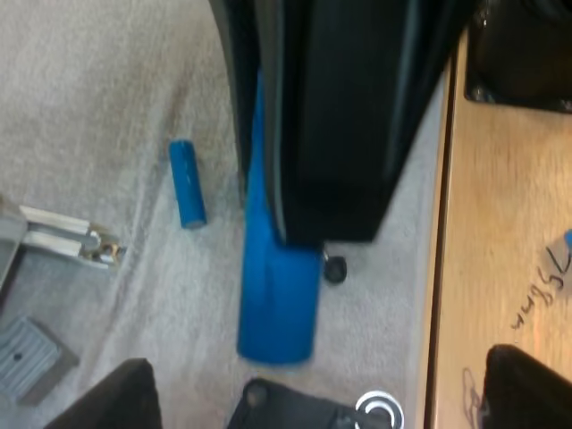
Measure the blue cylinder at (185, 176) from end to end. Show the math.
Real size ≈ 6.5 cm
Endpoints: (179, 141), (194, 227)
Size in the image = √((194 - 179)² + (227 - 141)²) = 87 px
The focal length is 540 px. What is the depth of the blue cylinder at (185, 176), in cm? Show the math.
Depth = focal length · real size / size in the image = 540 · 6.5 / 87 = 40.3 cm
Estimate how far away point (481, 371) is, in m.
0.35
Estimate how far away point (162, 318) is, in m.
0.36
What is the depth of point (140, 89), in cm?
42.6
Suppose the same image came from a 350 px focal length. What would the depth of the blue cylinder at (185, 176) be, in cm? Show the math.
Depth = focal length · real size / size in the image = 350 · 6.5 / 87 = 26.1 cm
